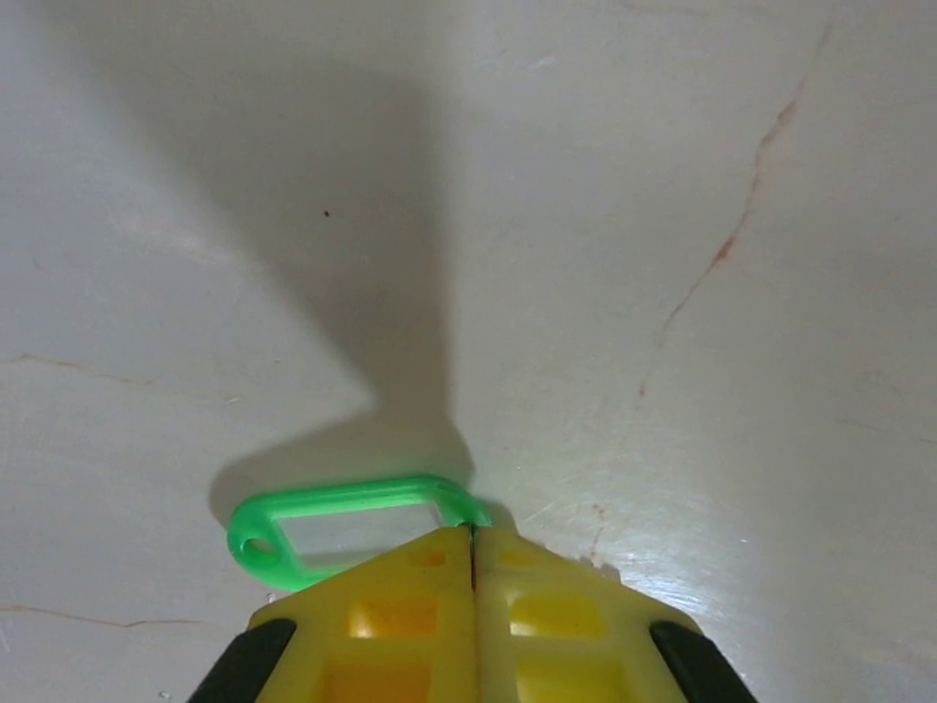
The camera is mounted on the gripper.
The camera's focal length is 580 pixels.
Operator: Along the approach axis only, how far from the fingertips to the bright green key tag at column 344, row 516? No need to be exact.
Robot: 0.01 metres.
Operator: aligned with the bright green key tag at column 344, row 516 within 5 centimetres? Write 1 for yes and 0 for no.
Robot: 1
